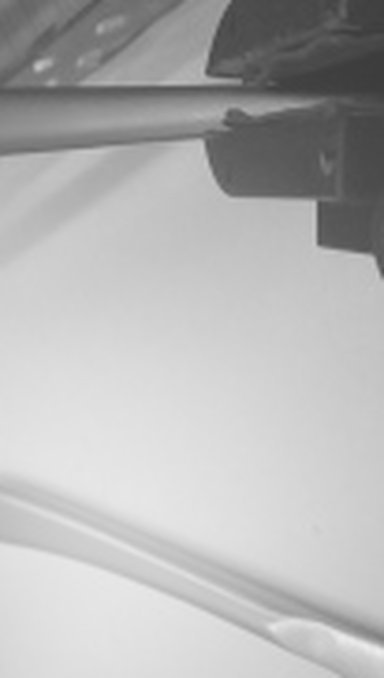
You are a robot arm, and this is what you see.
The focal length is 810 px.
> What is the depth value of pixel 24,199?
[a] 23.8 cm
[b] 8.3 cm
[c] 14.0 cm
[a] 23.8 cm
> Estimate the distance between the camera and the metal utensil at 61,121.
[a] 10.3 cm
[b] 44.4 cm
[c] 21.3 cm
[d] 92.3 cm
[a] 10.3 cm
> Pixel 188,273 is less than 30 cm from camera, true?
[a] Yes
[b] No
[a] Yes
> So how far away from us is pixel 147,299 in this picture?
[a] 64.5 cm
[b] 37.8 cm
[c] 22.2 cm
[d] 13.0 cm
[c] 22.2 cm
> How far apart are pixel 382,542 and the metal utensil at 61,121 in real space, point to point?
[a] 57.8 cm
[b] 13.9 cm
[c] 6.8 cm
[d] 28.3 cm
[b] 13.9 cm
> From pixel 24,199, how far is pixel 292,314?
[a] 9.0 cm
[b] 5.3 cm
[a] 9.0 cm
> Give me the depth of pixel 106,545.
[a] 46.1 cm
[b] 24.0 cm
[b] 24.0 cm
